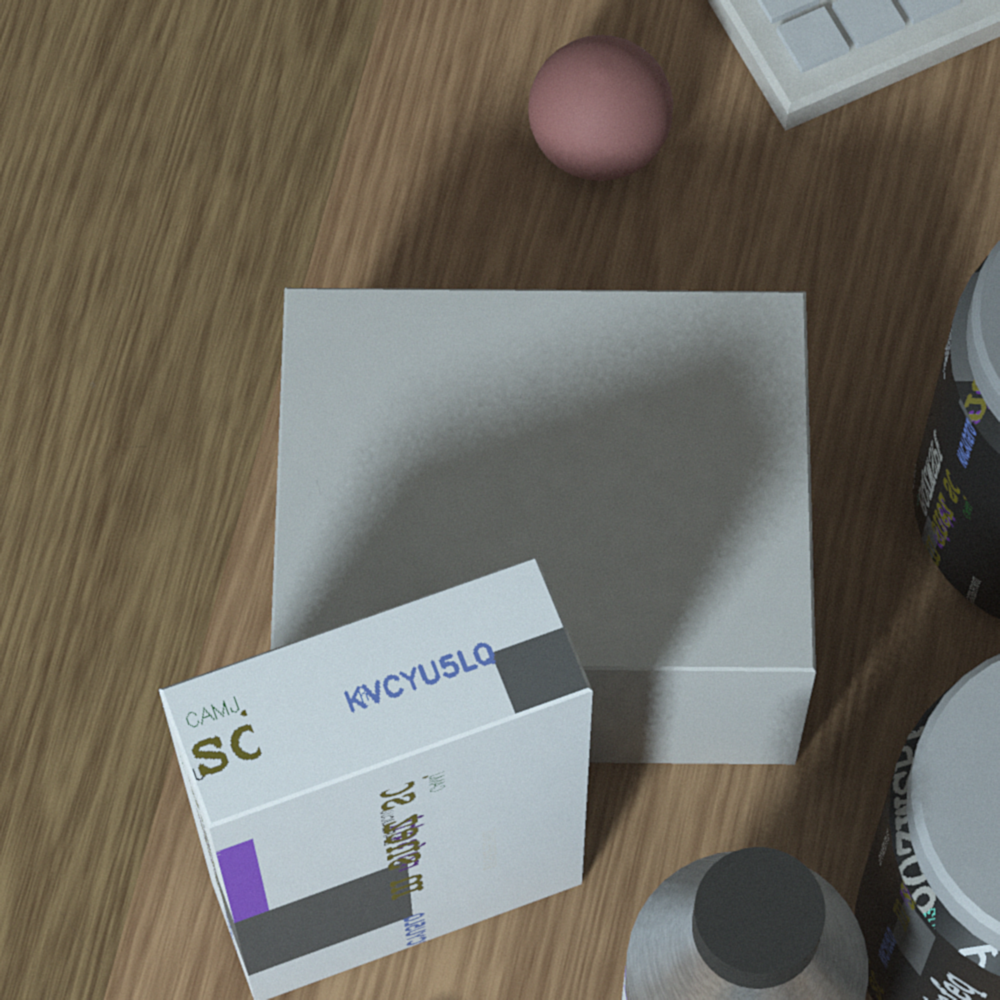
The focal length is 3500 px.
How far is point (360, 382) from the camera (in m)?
0.94
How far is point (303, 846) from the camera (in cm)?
84.3
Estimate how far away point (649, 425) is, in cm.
93.3
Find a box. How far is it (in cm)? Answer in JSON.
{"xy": [389, 776], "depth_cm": 82.0}
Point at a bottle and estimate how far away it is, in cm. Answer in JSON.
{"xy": [746, 934], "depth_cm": 79.6}
